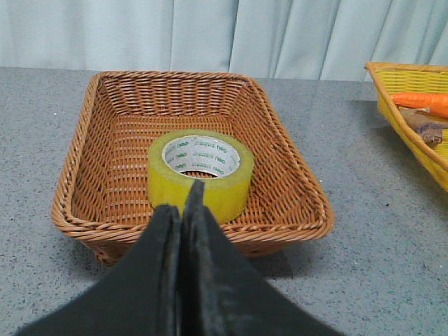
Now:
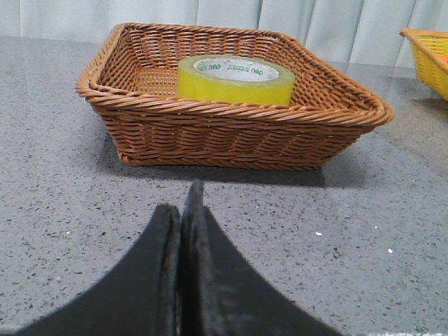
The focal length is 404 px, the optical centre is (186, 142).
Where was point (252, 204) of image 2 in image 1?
hidden
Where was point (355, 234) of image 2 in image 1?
out of view
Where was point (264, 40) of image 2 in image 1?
[234, 84]
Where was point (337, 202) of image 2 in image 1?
hidden
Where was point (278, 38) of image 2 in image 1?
[247, 84]
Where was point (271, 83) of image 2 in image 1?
[231, 180]
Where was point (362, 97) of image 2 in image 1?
[310, 194]
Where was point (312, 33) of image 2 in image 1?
[284, 54]
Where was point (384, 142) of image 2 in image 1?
[336, 207]
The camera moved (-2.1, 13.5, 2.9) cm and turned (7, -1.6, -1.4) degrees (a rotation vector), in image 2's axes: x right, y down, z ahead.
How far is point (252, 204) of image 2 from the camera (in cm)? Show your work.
In image 1: hidden, so can't triangulate
Depth by eye ≈ 29.1 cm
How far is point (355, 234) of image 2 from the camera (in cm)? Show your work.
In image 1: out of view, so can't triangulate
Depth by eye ≈ 26.9 cm
